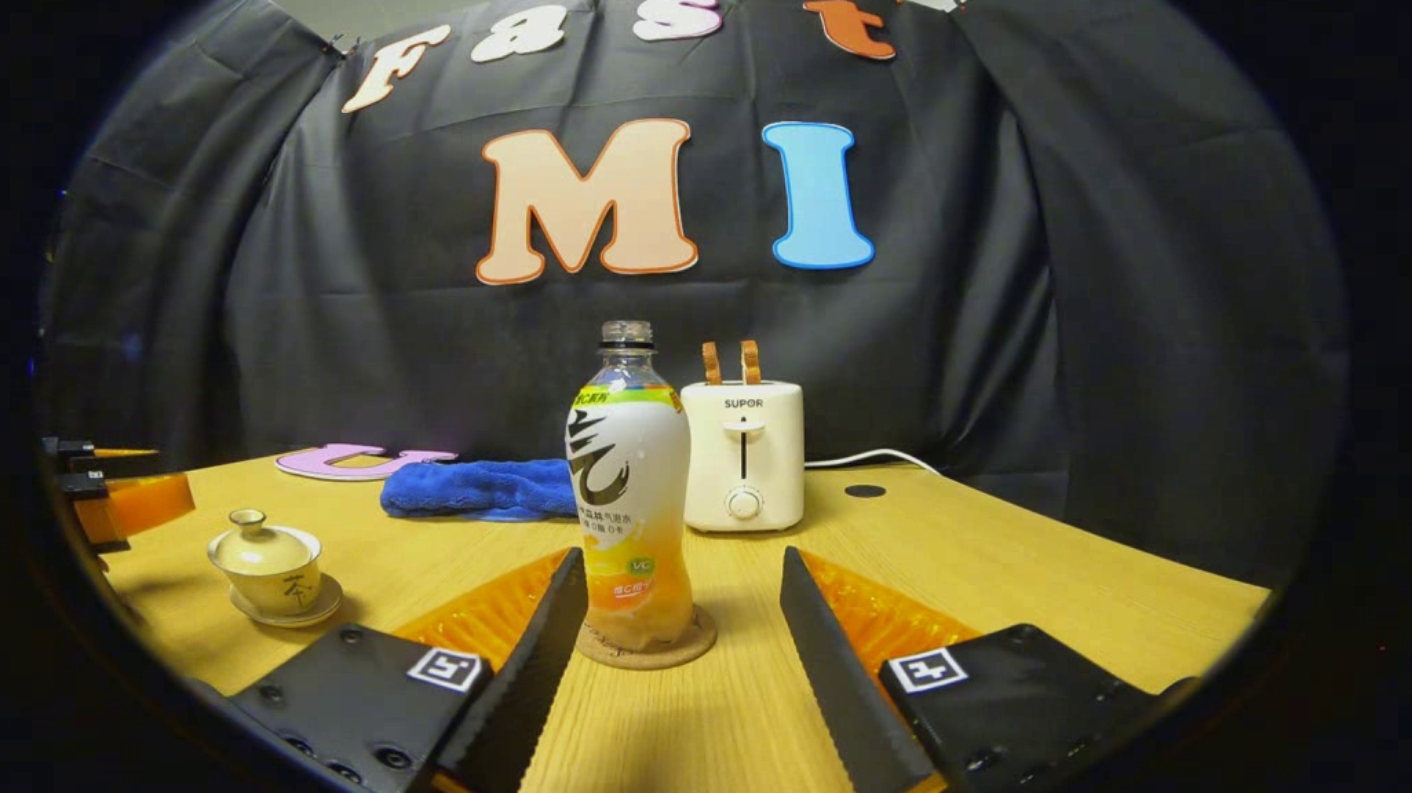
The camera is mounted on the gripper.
Consider two claims. First: the bottle @ (628, 441) is farther from the lens than the white toaster. Second: the white toaster is farther from the lens than the bottle @ (628, 441). Which one is wrong, the first claim or the second claim?
the first claim

Does reaching the white toaster with the camera take a longer move than reaching the bottle @ (628, 441)?
yes

